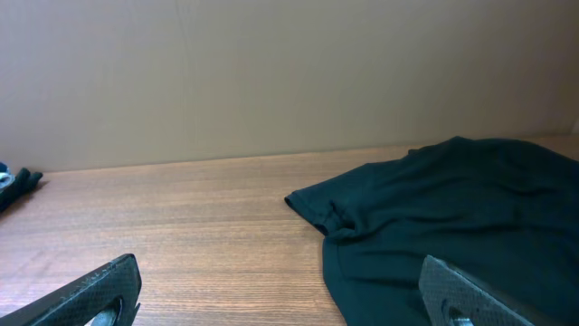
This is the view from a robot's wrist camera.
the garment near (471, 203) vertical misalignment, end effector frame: Down by 147 millimetres.
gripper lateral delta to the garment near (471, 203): Right by 253 millimetres.
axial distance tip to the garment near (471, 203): 271 millimetres.
